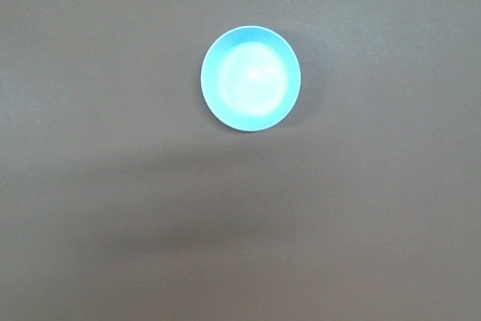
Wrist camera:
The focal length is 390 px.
Question: Measure the width of the blue bowl at (249, 77) from the image. (Unit: mm) No need to be exact.
Answer: 122

Question: Quick one: depth of the blue bowl at (249, 77), in mm? No need to be exact.
Answer: 494

